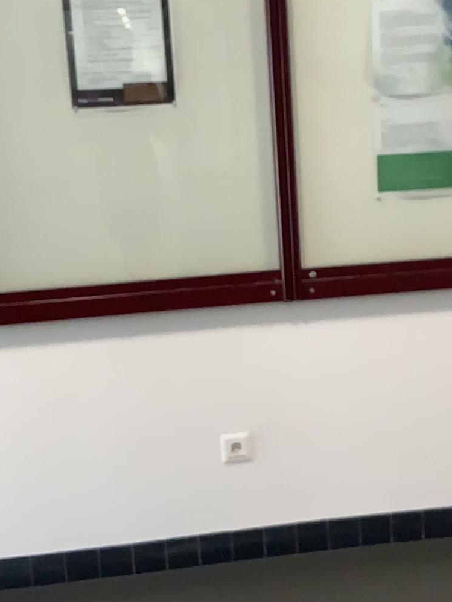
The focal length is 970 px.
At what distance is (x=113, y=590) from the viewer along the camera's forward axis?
9.46ft

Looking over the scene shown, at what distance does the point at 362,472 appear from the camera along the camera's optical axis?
3.00 metres

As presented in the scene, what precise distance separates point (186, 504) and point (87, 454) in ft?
1.09

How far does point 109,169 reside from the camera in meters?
2.72

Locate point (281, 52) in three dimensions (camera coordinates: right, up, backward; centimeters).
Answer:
(15, 69, -267)

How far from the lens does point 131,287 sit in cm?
280

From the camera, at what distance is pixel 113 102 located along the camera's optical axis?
2673mm

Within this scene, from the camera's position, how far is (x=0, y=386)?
9.35 ft

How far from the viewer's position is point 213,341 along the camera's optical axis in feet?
9.44

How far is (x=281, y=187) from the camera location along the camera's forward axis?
2759mm

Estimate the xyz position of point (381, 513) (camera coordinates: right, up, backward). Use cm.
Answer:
(48, -65, -303)

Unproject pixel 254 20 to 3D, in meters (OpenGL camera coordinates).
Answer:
(0.08, 0.78, -2.65)

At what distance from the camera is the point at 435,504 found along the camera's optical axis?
3.04m
